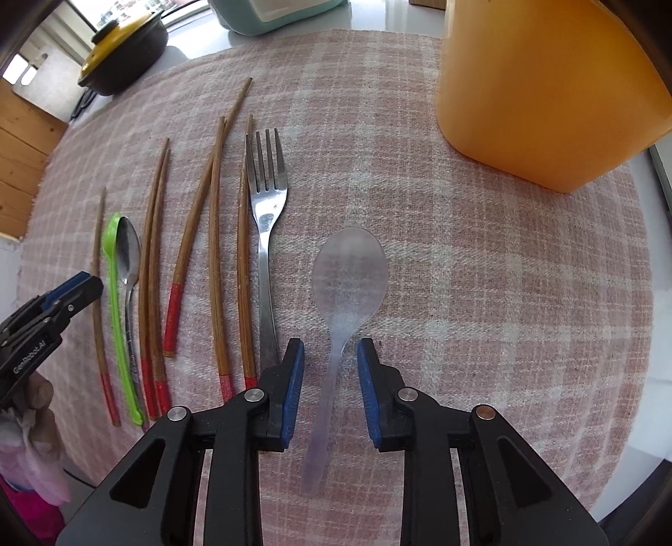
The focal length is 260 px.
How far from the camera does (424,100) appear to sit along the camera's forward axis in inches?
5.56

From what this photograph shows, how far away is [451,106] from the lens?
10.8cm

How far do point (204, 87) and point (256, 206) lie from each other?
15.7cm

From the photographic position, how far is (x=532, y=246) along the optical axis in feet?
0.393

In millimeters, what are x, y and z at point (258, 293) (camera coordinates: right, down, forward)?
(-40, 8, 137)

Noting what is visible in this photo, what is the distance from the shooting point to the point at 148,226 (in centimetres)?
15.0

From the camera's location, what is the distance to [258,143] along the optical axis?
0.493 feet

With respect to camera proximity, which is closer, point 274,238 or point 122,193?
point 274,238

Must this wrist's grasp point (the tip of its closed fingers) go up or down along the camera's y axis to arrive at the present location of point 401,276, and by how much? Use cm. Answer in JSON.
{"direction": "up", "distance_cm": 3.8}

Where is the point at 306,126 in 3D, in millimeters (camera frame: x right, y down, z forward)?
(-16, -100, 148)

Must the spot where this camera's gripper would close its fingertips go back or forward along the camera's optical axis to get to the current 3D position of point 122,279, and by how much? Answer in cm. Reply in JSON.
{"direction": "forward", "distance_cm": 2.2}

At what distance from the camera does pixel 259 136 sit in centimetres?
15.1

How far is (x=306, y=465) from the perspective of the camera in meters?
0.120

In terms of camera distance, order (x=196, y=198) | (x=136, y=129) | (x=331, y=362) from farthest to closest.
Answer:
(x=136, y=129) → (x=196, y=198) → (x=331, y=362)

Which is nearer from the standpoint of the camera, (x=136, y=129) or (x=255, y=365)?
(x=255, y=365)

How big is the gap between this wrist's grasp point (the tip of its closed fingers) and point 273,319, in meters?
0.035

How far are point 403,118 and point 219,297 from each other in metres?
0.160

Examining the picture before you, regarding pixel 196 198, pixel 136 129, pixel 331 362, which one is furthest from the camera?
pixel 136 129

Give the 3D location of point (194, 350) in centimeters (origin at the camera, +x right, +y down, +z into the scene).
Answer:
(-8.3, 4.3, 13.7)

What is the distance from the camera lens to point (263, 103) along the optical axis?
0.156 meters

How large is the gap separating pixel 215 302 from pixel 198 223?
54mm

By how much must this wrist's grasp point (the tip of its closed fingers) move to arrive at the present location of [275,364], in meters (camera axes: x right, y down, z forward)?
(-0.030, 0.008, 0.000)

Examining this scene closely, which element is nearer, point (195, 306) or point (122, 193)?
point (195, 306)

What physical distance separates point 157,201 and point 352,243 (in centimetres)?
14.4

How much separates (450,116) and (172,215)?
18.9cm

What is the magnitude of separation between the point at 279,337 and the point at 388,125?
14.3 centimetres

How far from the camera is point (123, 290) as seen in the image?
151 millimetres
